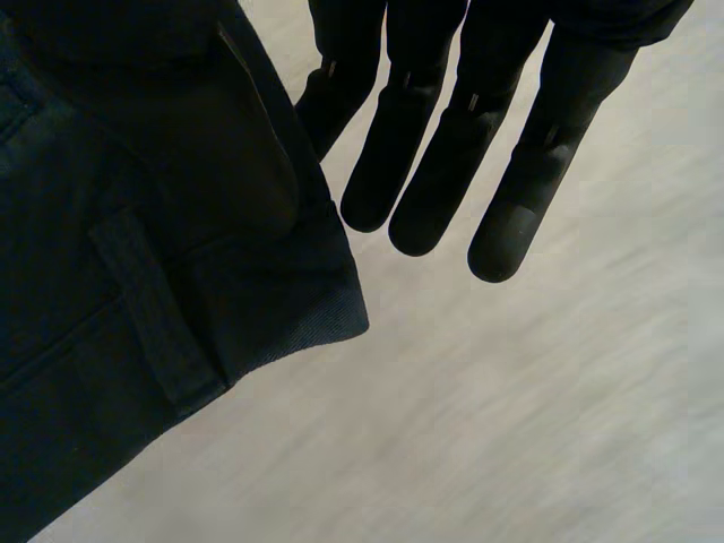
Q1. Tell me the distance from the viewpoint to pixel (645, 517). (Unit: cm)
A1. approximately 51.5 centimeters

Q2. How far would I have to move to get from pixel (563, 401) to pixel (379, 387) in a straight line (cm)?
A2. approximately 21.2 centimeters

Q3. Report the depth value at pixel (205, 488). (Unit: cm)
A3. approximately 46.3 centimeters

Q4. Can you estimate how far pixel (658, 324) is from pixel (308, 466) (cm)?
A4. approximately 42.3 centimeters

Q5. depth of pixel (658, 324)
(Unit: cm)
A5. approximately 50.2 centimeters

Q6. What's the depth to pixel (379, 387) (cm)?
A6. approximately 47.9 centimeters

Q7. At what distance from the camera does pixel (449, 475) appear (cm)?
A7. approximately 49.3 centimeters

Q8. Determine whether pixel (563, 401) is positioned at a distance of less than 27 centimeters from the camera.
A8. no

